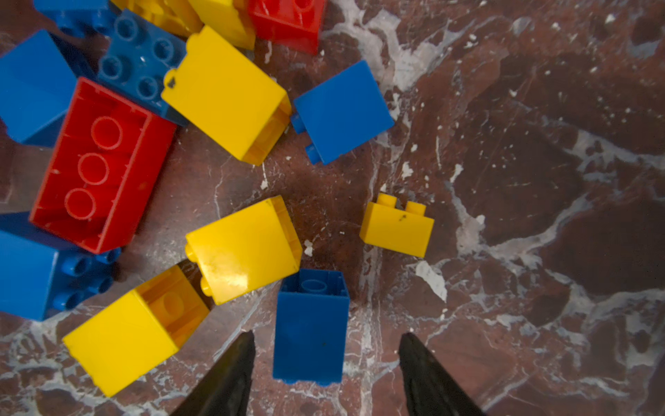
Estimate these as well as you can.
Work out how far point x=269, y=248 is from the camera's viewpoint. Answer in a sentence.
Answer: The distance between the lens and point x=269, y=248 is 0.103 meters.
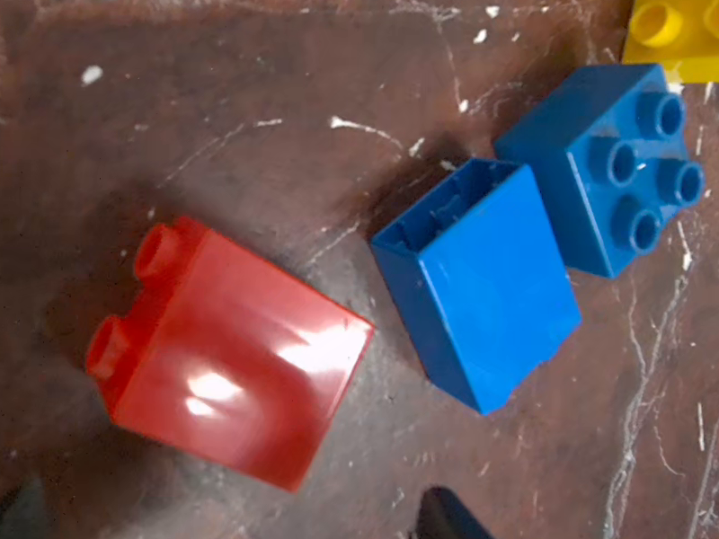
Work out how far point x=519, y=350 is from the camera's viewpoint. Answer in a sentence.
Answer: The distance between the lens and point x=519, y=350 is 0.140 meters.
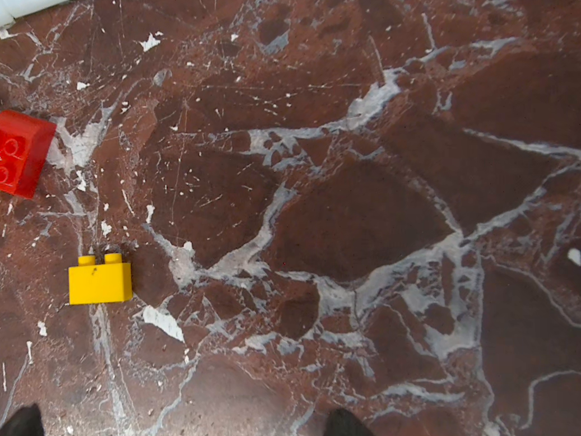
Work out how far point x=6, y=275 is from the camera's viewpoint. Answer in a sentence.
Answer: The distance between the lens and point x=6, y=275 is 0.195 meters.
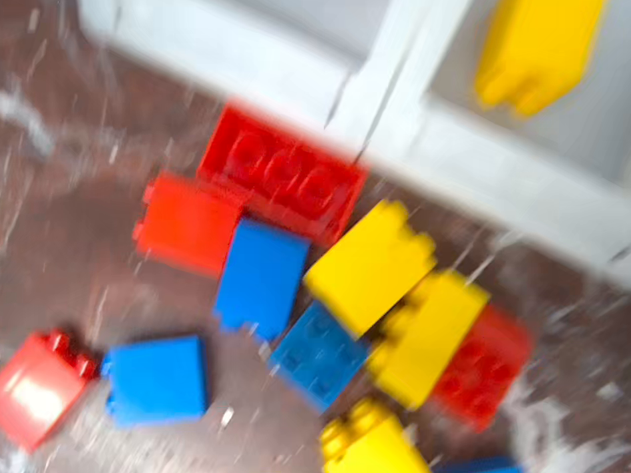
Work out how far point x=400, y=163 is from the camera's viewpoint. Answer in a sentence.
Answer: The distance between the lens and point x=400, y=163 is 0.182 meters.
